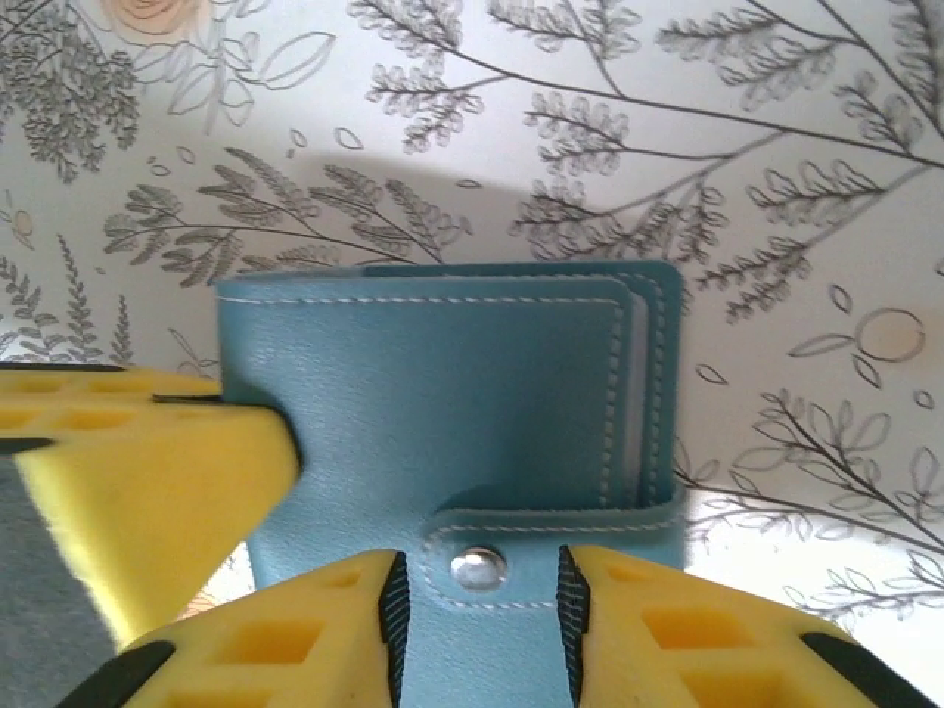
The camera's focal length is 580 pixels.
quick one: x, y, z of the glossy metal snap from the camera in cm? axes x forward, y right, z up.
(10.2, 0.0, -3.8)
